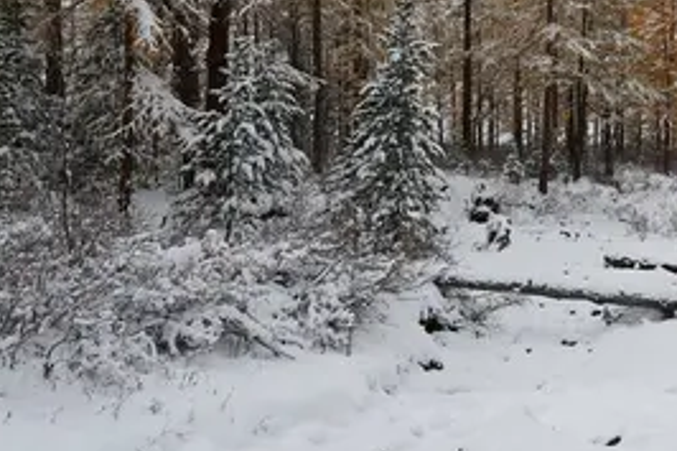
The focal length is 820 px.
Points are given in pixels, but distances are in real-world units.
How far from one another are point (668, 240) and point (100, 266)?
38.3ft

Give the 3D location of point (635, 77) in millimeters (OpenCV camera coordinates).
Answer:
(11196, -5519, 29398)

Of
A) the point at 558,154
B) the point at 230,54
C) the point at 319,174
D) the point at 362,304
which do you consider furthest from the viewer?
the point at 558,154

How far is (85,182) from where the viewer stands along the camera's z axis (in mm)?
15824

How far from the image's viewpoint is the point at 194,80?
15397mm

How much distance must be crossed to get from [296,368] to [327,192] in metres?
7.35

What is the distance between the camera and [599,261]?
13.3 meters

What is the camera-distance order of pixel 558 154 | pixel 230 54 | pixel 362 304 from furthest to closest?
1. pixel 558 154
2. pixel 230 54
3. pixel 362 304

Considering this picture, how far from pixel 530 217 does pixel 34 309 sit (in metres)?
14.0

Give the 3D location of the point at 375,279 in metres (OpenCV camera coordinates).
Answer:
(0.46, 0.60, 9.76)

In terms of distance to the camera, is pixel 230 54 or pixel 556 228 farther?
pixel 556 228

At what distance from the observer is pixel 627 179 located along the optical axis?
1046 inches

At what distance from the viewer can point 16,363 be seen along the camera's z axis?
731 centimetres

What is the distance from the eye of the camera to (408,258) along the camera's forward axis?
11.8 m

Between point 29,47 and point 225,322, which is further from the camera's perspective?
point 29,47

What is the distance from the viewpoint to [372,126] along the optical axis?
44.8 ft

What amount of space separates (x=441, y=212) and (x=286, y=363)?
9052 mm

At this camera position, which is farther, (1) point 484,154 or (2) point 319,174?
(1) point 484,154

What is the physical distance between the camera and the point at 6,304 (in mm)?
7632

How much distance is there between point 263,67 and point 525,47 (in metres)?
11.4

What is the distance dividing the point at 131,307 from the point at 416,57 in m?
7.18

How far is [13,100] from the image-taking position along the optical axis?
1612cm

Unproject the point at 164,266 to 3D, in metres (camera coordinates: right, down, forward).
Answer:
(-1.63, 0.36, 8.53)
